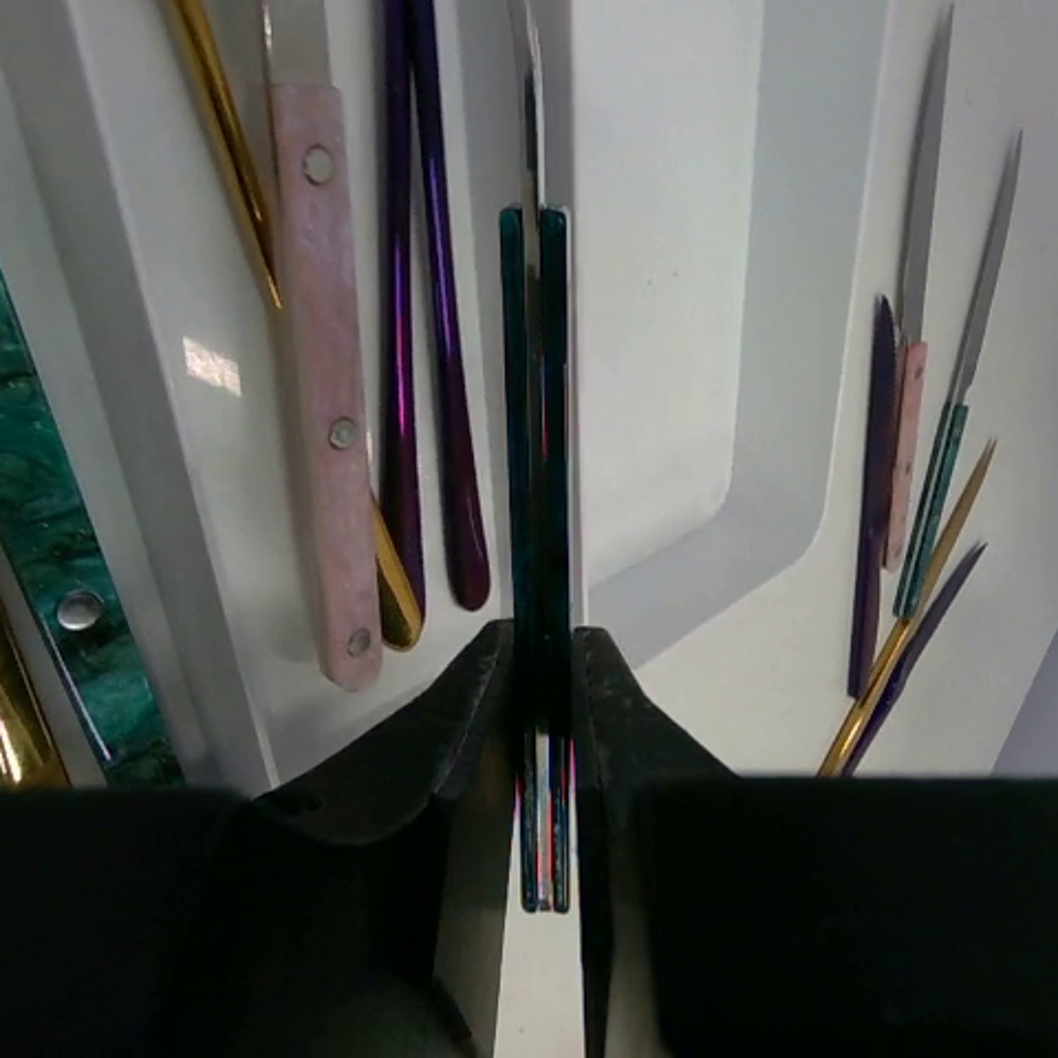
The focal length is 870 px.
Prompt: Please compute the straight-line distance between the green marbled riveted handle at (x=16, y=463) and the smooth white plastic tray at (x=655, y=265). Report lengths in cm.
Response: 15.6 cm

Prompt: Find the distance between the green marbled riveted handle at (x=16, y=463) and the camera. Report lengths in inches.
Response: 4.8 in

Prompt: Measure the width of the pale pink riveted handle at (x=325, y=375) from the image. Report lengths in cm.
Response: 1.4 cm

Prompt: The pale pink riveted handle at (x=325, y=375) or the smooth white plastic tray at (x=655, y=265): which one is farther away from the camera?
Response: The smooth white plastic tray

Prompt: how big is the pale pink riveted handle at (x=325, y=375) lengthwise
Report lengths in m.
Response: 0.113 m

